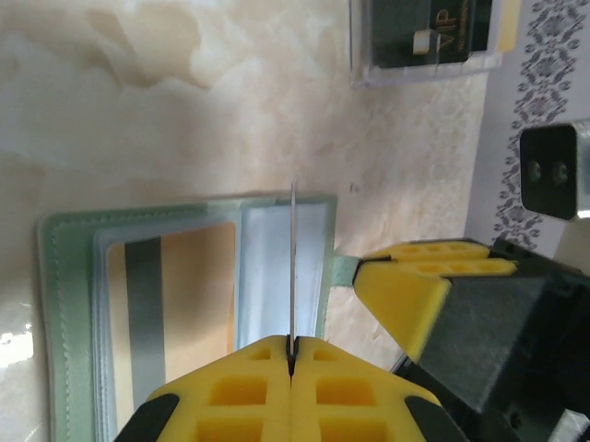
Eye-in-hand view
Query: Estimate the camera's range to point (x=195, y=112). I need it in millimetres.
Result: Roughly 134 mm from the viewpoint.
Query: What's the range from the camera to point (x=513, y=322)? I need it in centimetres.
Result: Around 13 cm.
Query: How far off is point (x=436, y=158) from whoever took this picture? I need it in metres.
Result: 0.40 m from the camera.
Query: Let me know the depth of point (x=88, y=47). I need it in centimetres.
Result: About 10 cm from the camera.
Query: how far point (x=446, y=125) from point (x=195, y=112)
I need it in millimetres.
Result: Estimated: 360 mm.
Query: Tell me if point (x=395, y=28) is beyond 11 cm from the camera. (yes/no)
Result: Yes
